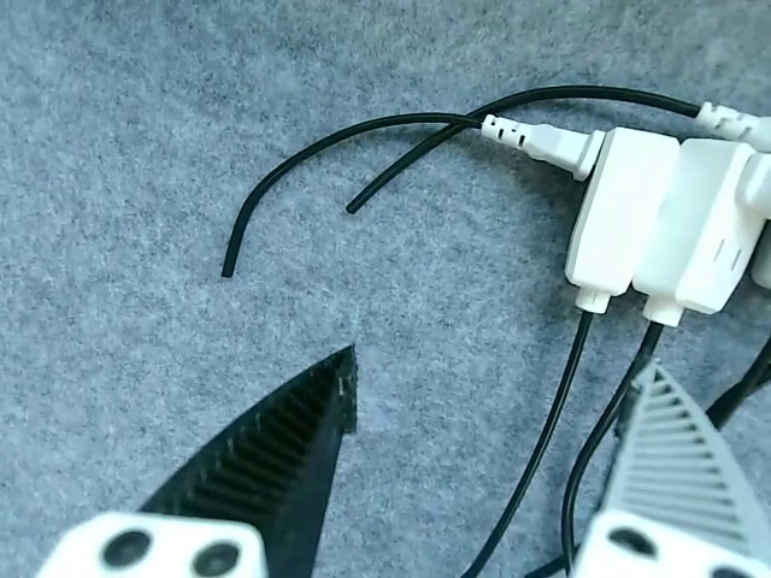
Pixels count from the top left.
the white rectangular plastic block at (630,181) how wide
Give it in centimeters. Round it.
2

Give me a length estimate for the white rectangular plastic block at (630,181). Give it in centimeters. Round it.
6

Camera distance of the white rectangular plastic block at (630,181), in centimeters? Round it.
16

